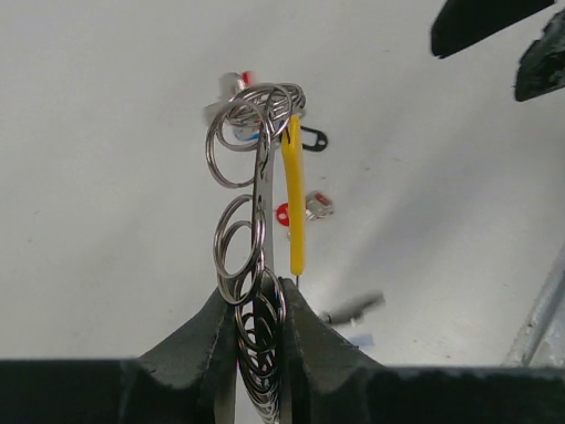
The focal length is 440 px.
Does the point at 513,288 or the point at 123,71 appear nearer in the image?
the point at 513,288

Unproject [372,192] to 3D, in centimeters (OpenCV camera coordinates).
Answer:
(8.3, -1.8, 40.8)

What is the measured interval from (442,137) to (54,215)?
14.71 inches

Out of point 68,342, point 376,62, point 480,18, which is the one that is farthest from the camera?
point 376,62

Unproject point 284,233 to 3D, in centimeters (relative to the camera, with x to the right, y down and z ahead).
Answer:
(0.1, 1.9, 38.9)

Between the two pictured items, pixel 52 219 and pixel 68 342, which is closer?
pixel 68 342

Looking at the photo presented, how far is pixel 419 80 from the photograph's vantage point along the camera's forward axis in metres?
0.455

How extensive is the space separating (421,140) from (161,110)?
256mm

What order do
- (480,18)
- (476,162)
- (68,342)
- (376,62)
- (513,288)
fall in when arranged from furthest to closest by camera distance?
(376,62), (476,162), (513,288), (68,342), (480,18)

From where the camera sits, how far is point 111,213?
0.389m

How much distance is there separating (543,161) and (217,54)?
0.339m

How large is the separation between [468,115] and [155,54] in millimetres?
323

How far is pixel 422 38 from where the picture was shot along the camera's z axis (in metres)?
0.474

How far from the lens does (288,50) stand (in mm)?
462

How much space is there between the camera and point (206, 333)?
3.61 inches

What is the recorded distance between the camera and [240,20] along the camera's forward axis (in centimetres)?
47.4

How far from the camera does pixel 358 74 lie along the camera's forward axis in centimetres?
45.5

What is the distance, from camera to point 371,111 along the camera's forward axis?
439 mm

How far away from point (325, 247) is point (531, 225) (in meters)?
0.190

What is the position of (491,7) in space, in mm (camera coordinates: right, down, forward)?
(82, -80, 177)

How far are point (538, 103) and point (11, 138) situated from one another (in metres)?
0.524

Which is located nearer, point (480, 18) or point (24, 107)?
point (480, 18)

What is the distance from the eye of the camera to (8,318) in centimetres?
35.2
